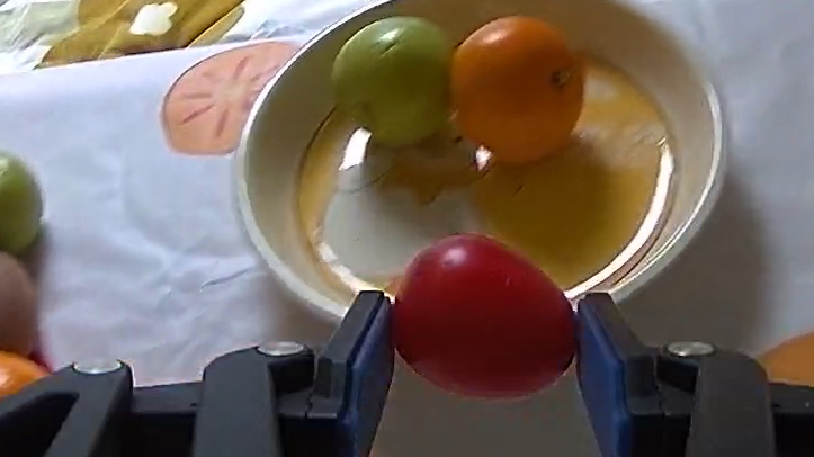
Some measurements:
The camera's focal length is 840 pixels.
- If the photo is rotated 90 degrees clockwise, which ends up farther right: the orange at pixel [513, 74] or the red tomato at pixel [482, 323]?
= the orange
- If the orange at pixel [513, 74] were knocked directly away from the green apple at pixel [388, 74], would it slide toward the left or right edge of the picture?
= right
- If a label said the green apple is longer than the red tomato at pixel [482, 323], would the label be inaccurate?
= no
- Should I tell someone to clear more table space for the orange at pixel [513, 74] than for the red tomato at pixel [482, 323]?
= yes
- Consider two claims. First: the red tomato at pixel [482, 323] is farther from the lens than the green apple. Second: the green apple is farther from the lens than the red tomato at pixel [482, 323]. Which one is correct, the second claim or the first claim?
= the second claim
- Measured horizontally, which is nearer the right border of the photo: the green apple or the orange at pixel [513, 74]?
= the orange
